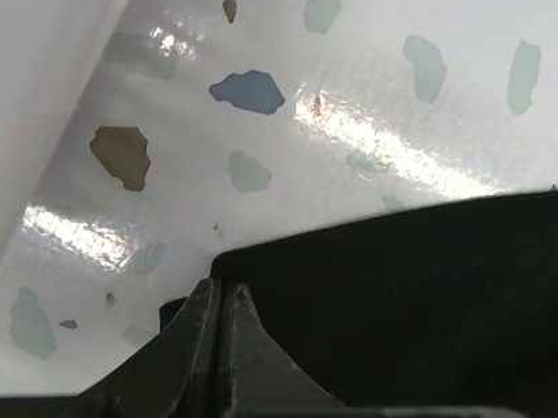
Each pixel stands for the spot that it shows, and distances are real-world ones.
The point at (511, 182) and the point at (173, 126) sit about 9.7 cm from each other.
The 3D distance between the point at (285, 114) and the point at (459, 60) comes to 4.9 cm.
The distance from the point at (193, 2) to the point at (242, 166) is 4.5 cm.
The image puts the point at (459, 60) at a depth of 14.5 cm.
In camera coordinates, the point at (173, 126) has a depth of 14.3 cm.
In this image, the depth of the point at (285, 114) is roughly 14.5 cm.
